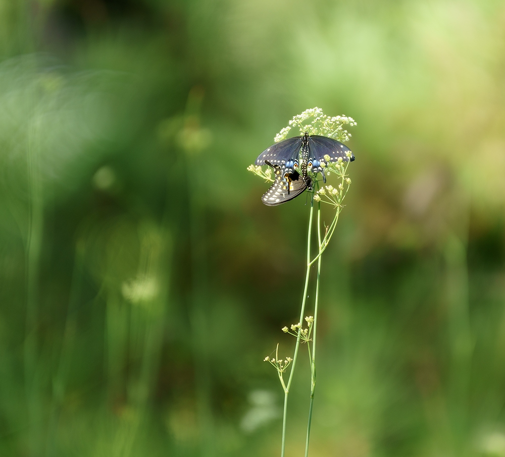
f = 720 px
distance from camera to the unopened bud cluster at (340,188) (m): 0.566
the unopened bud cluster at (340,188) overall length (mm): 46
